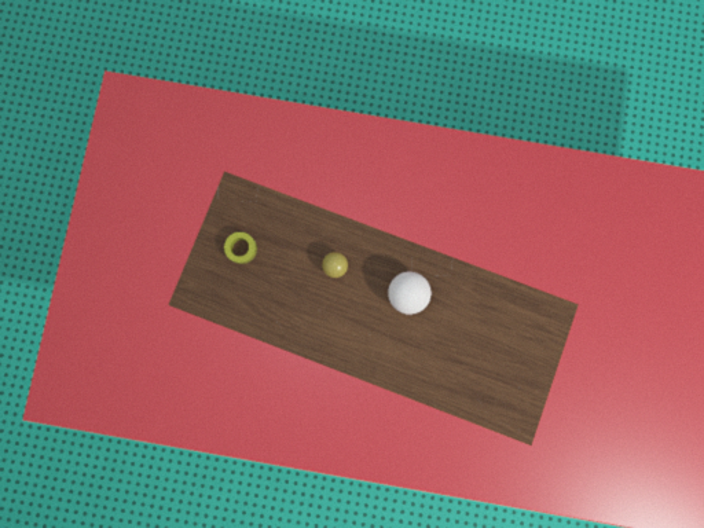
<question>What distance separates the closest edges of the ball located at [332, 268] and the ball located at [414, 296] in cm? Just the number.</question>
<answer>7.6</answer>
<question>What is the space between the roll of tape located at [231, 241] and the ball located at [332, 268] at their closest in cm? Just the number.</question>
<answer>11.7</answer>
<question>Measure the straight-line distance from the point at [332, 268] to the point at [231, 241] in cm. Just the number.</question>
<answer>17.9</answer>
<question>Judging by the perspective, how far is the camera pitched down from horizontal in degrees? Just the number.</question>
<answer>83</answer>
